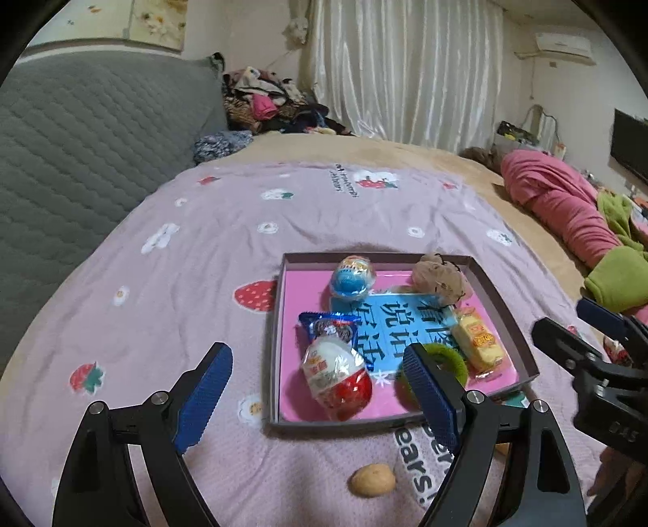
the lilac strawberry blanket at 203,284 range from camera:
32.5 centimetres
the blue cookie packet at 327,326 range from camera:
25.9 centimetres
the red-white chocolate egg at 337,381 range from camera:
18.0 centimetres
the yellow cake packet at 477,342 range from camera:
23.7 centimetres
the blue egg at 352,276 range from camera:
29.0 centimetres
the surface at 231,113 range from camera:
126.9 centimetres
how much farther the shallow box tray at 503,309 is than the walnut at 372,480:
13.4 centimetres
